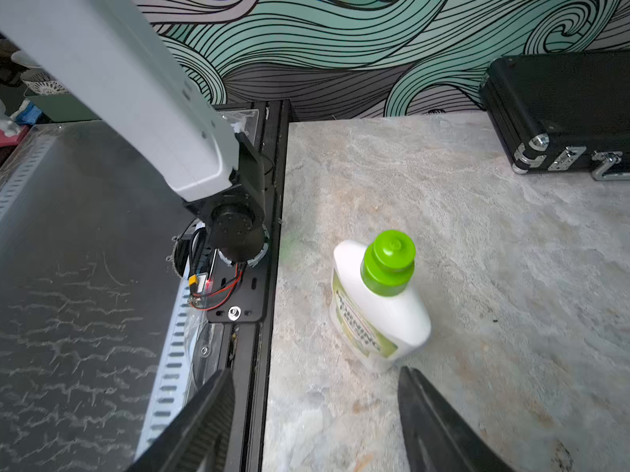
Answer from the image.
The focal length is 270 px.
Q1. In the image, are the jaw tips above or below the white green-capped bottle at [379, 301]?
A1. below

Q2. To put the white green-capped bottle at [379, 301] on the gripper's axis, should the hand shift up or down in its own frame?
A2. down

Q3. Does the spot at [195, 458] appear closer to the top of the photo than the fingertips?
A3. no

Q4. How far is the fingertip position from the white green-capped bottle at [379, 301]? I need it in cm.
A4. 8.3

